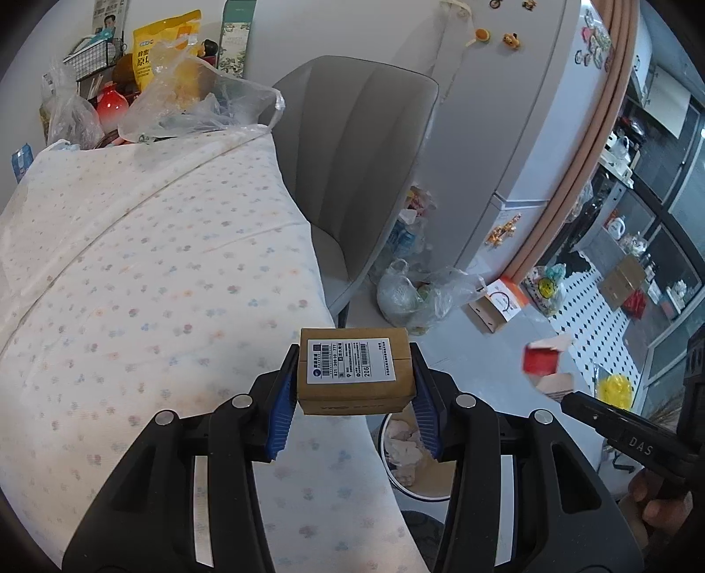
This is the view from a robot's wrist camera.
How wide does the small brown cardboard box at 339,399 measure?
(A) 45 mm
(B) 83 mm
(A) 45 mm
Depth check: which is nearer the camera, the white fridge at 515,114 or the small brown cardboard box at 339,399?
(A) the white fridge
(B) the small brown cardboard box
(B) the small brown cardboard box
